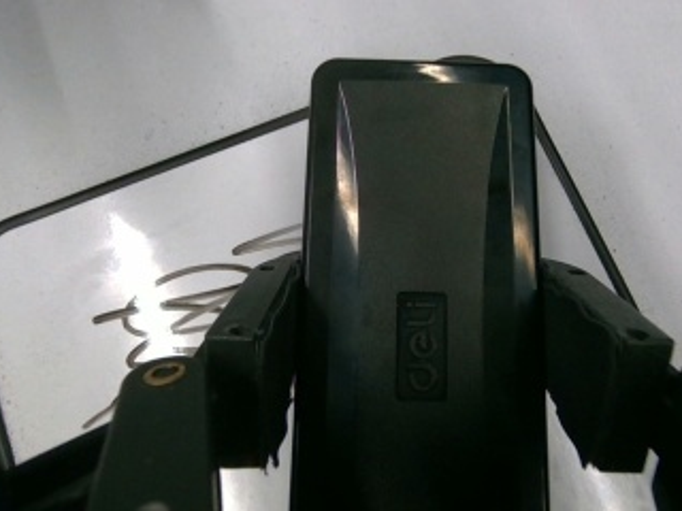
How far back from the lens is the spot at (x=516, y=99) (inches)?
3.4 in
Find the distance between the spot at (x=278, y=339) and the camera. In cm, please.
7.1 cm
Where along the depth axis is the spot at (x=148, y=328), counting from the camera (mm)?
123 mm
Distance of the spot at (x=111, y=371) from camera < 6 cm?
No
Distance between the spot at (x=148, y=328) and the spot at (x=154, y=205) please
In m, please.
0.033 m
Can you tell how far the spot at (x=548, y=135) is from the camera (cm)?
13.1 cm
